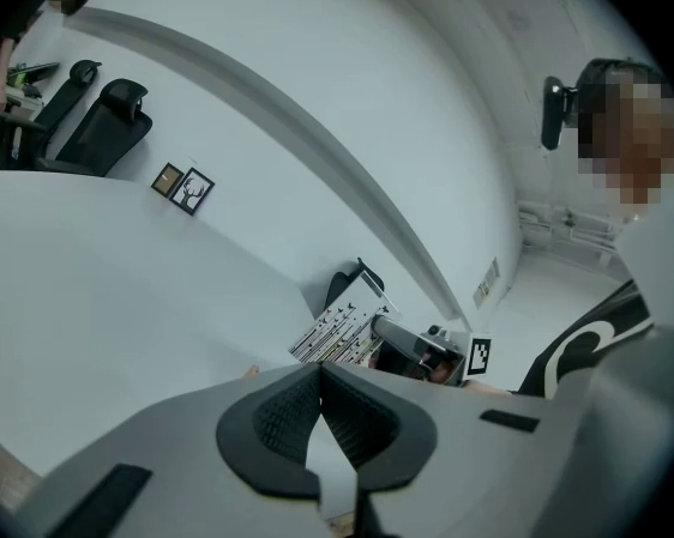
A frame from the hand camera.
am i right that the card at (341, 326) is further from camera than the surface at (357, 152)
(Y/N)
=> N
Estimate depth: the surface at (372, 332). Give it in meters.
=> 0.229 m
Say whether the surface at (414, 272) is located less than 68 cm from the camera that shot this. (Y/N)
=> N
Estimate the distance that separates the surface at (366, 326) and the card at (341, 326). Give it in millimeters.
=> 34 mm
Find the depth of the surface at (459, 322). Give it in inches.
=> 74.3 in
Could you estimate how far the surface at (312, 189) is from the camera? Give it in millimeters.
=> 919 mm
